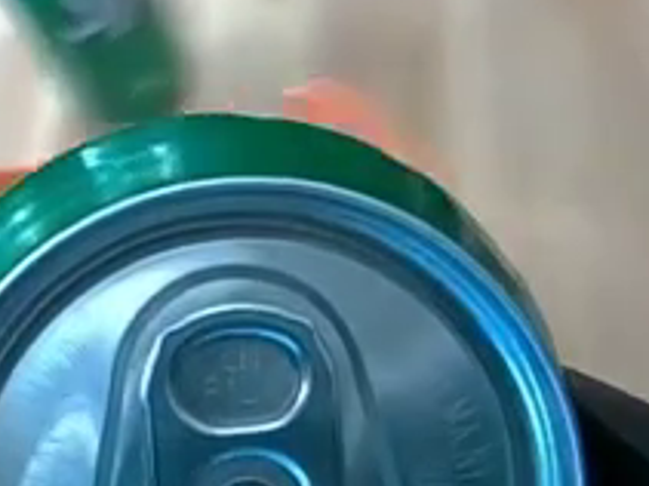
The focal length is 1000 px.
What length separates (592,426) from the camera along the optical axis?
9.6cm

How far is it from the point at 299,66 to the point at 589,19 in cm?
13.2

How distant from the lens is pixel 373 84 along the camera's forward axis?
1.578 feet

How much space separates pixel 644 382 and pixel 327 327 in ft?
1.065

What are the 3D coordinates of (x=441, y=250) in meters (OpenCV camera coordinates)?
(0.009, 0.001, 0.082)

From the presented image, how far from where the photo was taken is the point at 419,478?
0.271 feet

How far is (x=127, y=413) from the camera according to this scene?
0.256ft

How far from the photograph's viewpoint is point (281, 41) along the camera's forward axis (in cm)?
50.7

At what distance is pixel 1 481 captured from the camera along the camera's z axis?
77 mm

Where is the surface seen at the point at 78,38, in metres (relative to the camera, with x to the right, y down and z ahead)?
(-0.109, -0.091, 0.431)

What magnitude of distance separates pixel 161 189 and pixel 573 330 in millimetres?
338

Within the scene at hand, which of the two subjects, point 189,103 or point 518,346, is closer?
point 518,346

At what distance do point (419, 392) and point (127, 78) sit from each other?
0.401m

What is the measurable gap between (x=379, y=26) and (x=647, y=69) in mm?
122

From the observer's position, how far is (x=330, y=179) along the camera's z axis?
8.1 centimetres

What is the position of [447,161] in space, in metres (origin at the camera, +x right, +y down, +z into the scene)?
(0.051, -0.035, 0.449)

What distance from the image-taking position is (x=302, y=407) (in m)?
0.081

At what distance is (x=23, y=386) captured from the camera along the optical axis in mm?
77

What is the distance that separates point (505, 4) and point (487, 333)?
43.0cm
